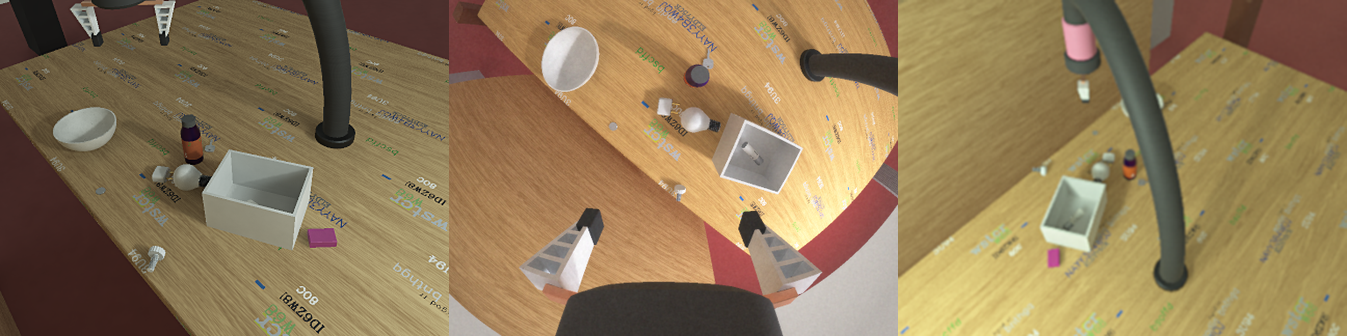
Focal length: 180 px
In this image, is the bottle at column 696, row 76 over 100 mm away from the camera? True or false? True
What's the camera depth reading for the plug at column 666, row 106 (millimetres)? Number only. 372
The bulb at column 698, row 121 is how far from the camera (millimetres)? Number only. 354
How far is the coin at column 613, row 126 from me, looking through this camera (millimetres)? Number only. 408
